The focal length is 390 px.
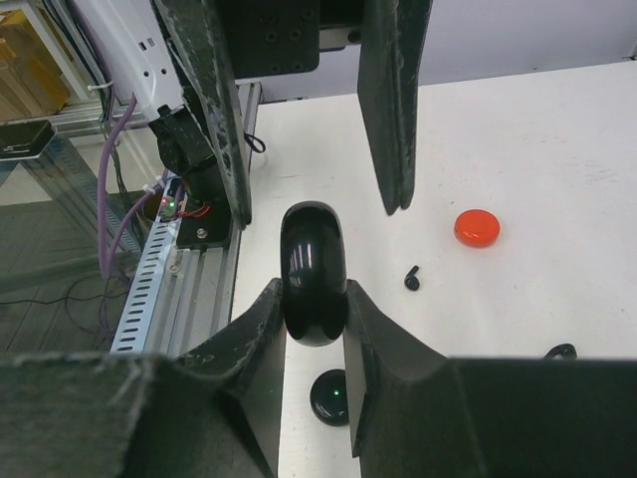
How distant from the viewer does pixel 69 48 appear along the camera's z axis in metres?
0.67

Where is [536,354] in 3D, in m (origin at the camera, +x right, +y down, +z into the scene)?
(0.203, 0.105, 0.359)

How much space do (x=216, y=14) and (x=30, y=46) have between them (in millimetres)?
839

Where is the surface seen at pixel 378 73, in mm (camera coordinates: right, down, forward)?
(19, -56, 127)

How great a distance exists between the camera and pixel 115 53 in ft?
1.31

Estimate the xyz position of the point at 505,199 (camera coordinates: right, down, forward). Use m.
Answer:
(0.234, -0.053, 0.487)

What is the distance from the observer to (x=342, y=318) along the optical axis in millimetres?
122

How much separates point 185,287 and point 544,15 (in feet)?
2.47

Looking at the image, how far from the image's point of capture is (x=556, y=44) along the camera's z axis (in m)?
0.72

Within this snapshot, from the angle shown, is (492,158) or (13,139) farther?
(13,139)

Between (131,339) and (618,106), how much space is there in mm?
749

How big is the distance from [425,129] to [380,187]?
503 mm

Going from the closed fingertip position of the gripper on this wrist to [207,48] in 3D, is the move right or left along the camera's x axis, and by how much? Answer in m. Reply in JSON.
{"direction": "left", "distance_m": 0.031}

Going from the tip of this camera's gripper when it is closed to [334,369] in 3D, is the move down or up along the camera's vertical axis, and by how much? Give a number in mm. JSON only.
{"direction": "down", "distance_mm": 100}

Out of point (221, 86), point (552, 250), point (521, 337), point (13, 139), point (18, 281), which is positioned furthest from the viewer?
point (18, 281)

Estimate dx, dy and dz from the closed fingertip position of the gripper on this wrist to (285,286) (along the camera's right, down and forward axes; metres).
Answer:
(-0.009, -0.004, -0.029)

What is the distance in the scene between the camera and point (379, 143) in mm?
137

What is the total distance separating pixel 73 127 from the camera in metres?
0.75

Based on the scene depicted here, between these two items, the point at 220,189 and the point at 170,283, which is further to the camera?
the point at 220,189

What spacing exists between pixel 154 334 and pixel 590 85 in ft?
2.46

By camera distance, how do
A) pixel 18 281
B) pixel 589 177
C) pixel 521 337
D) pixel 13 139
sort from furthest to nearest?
pixel 18 281, pixel 13 139, pixel 589 177, pixel 521 337

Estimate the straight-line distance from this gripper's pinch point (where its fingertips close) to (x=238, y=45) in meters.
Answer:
0.10

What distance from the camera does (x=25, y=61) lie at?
70.1cm

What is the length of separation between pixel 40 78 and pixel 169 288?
57.9 centimetres

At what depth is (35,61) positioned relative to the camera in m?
0.72

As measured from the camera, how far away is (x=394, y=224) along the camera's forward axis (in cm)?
48.1

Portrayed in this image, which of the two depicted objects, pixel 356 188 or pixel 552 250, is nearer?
pixel 552 250
